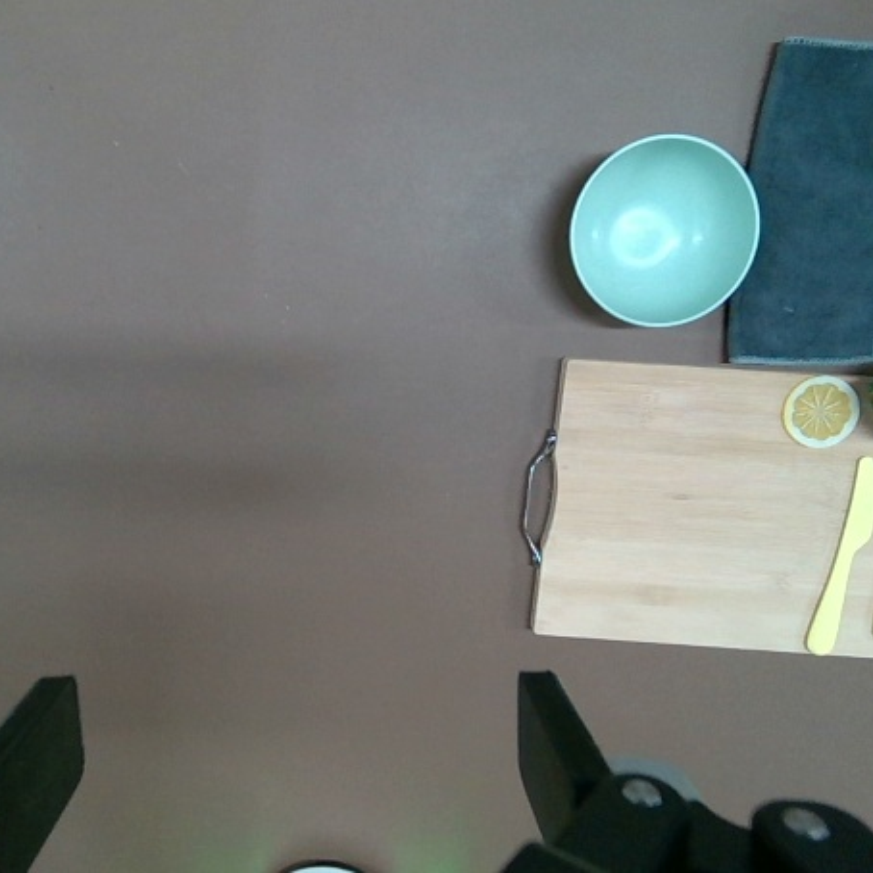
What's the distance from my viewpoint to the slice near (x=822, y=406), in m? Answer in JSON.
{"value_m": 0.581}

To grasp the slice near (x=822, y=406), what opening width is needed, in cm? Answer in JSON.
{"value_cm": 5.9}

